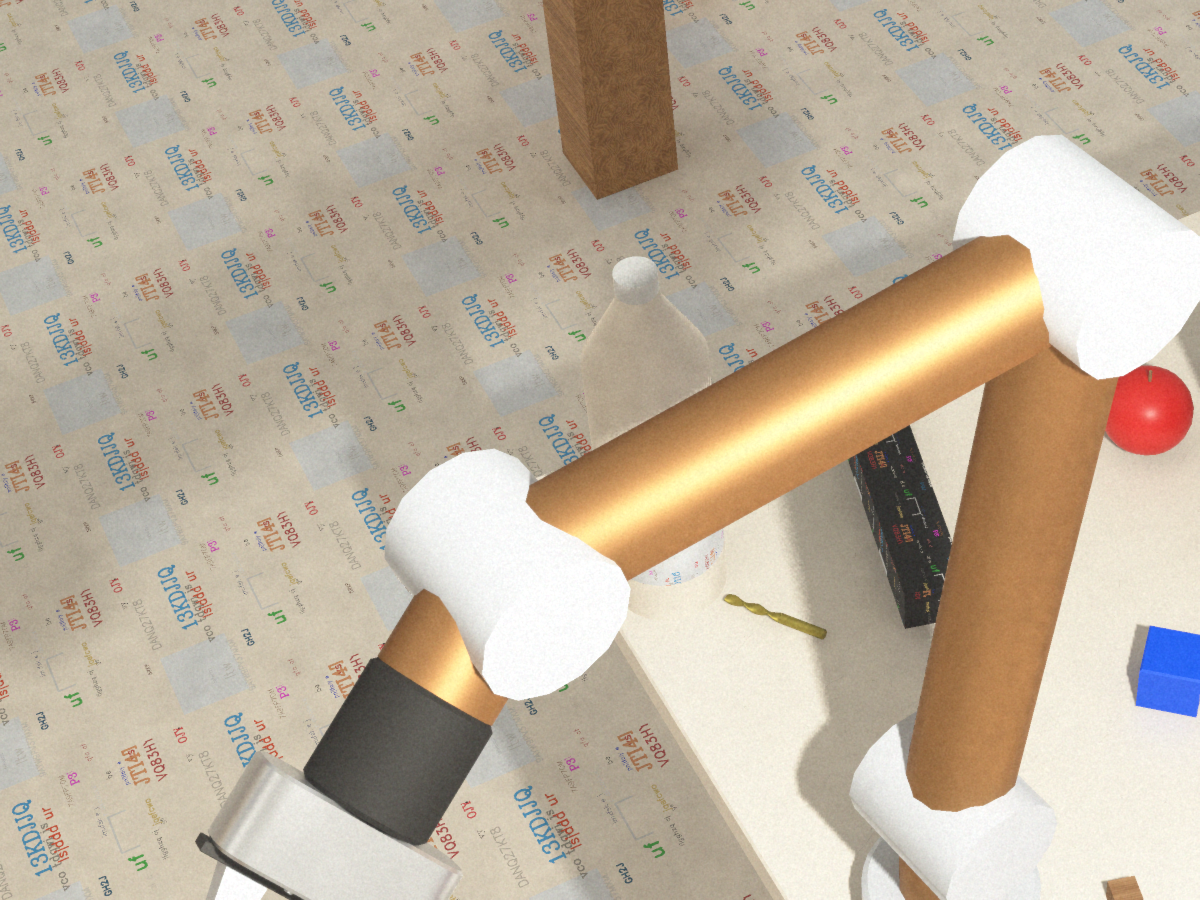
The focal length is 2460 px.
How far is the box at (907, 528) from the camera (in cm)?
176.7
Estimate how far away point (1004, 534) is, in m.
1.351
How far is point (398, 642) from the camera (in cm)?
123.7
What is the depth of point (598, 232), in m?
3.203
